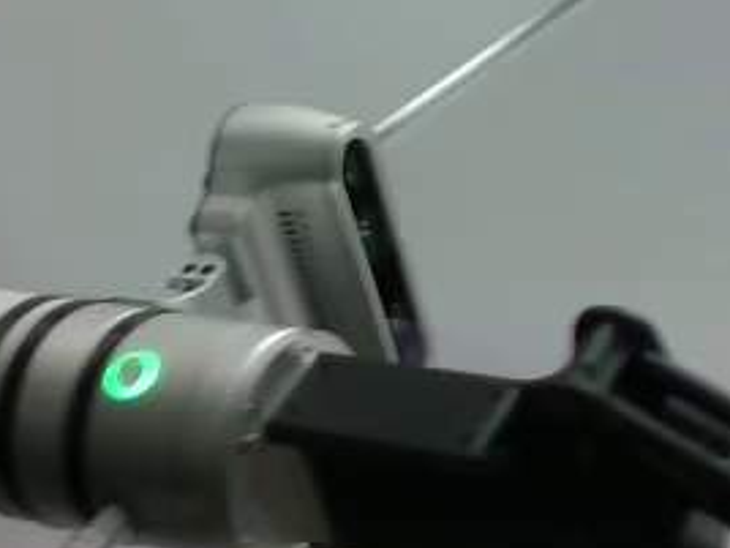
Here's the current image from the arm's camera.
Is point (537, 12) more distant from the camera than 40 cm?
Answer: Yes
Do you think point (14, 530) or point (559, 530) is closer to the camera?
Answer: Point (559, 530)
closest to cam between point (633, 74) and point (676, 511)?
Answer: Point (676, 511)
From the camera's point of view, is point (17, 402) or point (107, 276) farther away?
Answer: Point (107, 276)
